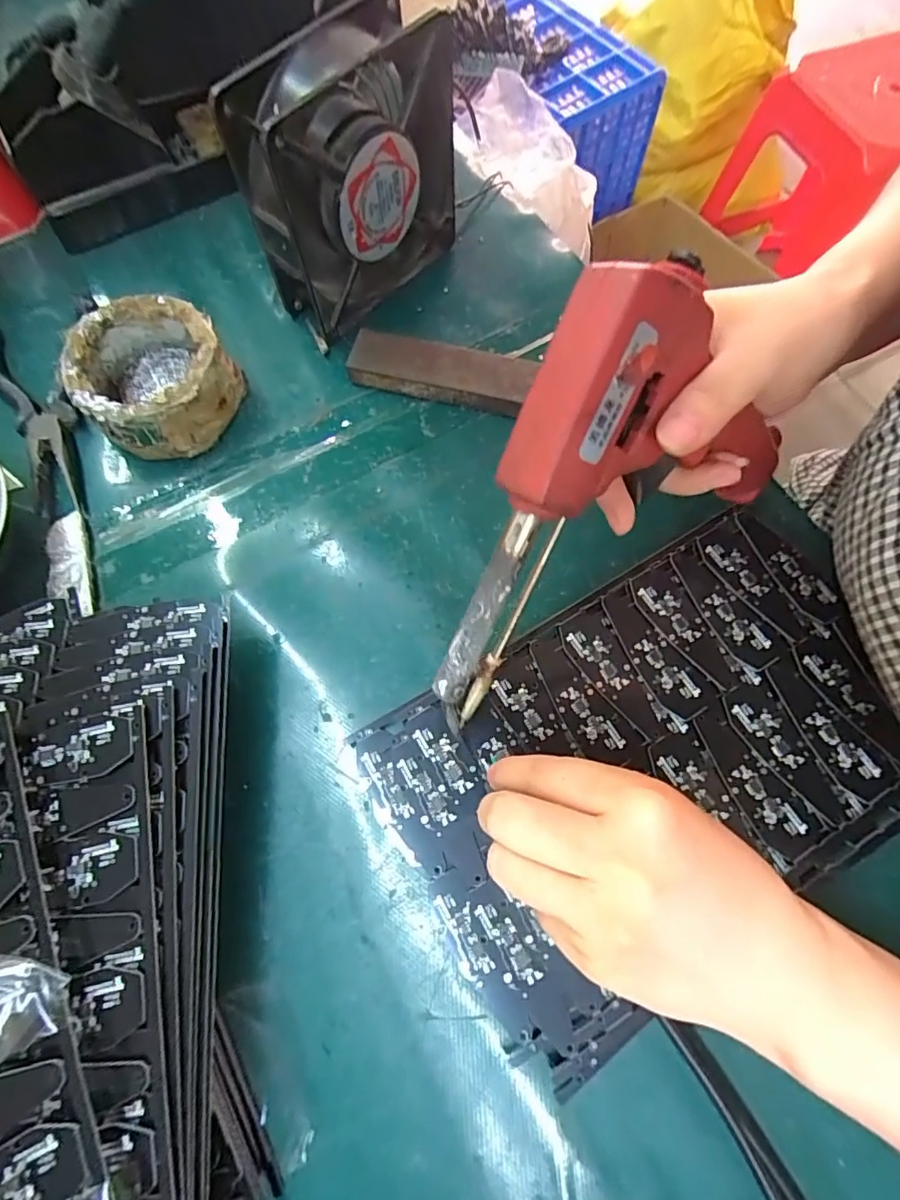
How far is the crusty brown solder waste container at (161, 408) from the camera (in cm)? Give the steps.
Edges: (60, 377), (245, 378)
True size ~ 10.6 cm
Size in pixels = sqrt((245 - 60)**2 + (378 - 377)**2) = 185 px
Focal length ~ 530 px
Depth = focal length * true size / size in pixels = 530 * 10.6 / 185 = 30.4 cm
